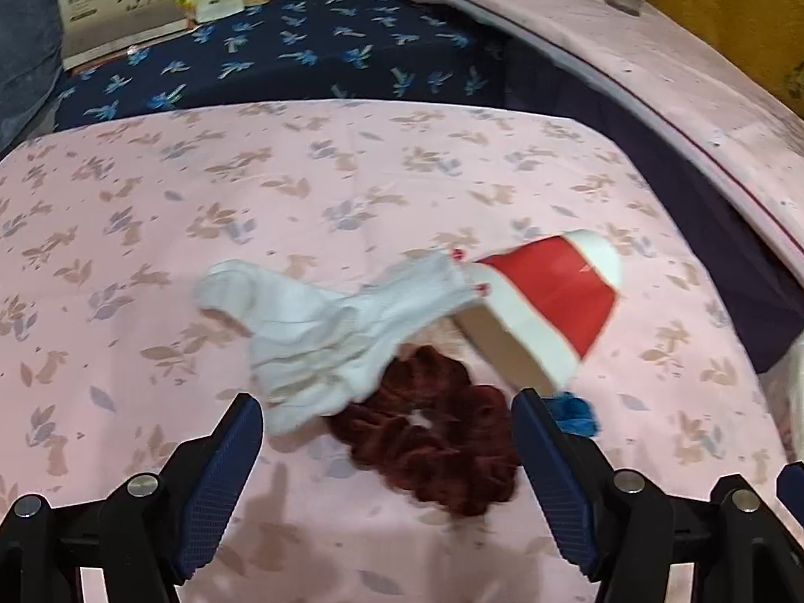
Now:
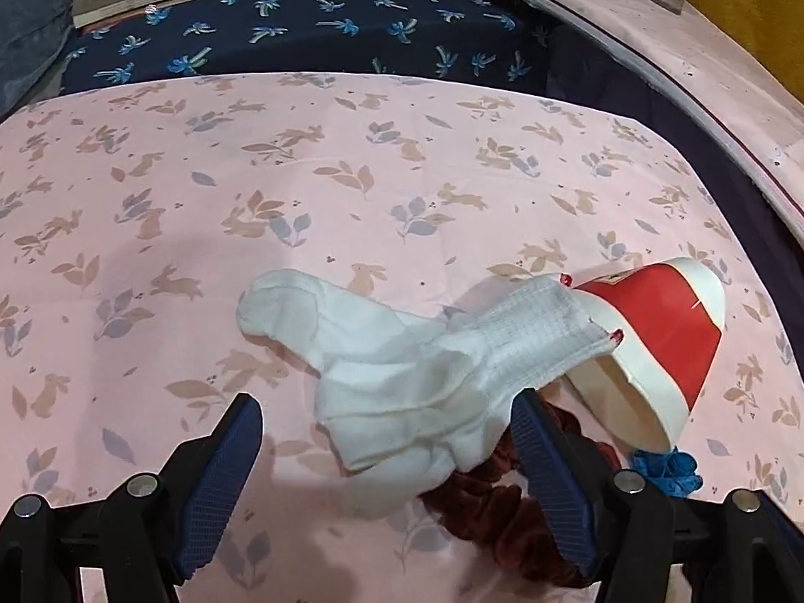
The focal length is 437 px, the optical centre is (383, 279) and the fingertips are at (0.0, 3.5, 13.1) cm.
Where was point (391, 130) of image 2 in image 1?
[329, 147]
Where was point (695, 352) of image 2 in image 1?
[583, 309]
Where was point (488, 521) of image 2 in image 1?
[392, 452]
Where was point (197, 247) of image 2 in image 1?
[167, 248]
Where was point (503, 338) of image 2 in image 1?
[393, 298]
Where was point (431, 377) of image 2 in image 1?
[328, 325]
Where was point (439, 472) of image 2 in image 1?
[336, 401]
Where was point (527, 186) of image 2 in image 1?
[447, 184]
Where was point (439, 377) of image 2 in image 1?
[332, 324]
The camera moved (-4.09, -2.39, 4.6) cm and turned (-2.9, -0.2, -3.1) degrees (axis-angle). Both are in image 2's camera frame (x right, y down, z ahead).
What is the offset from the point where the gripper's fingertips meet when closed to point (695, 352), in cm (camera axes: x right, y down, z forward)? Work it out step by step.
In image 1: (583, 309)
Lens distortion: too large to triangulate
Depth by eye ≈ 16.5 cm
Right of the camera ≈ 14.7 cm
Down from the camera ≈ 3.4 cm
Offset = (right, down, depth) - fingertips = (14.7, 3.4, 16.5) - (0.0, 3.5, 13.1) = (14.7, -0.1, 3.4) cm
Would the fingertips close on that exact spot? no
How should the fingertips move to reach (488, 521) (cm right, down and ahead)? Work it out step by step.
In image 1: (392, 452)
Lens distortion: too large to triangulate
Depth by eye ≈ 13.0 cm
Right of the camera ≈ 3.6 cm
Down from the camera ≈ 8.3 cm
Offset = (right, down, depth) - fingertips = (3.6, 8.3, 13.0) - (0.0, 3.5, 13.1) = (3.6, 4.8, -0.1) cm
Would the fingertips close on that exact spot? no
